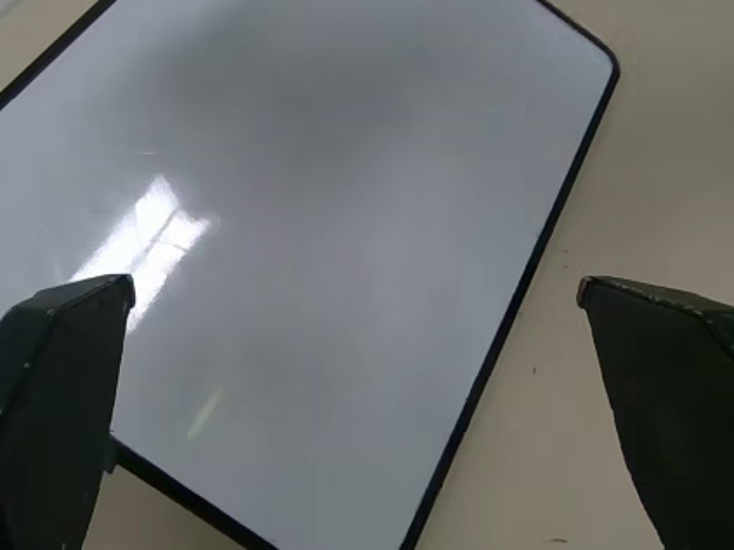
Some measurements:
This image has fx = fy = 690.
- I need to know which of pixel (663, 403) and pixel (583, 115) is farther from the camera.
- Between pixel (663, 403) and pixel (583, 115), the object deeper in the scene is pixel (583, 115).
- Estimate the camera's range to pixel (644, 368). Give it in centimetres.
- From the lens, pixel (644, 368) is about 9.1 cm away.
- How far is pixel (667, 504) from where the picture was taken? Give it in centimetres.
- Pixel (667, 504) sits 8.4 cm from the camera.
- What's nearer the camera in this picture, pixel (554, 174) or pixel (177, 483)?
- Of pixel (554, 174) and pixel (177, 483), the one in front from the camera's view is pixel (177, 483).
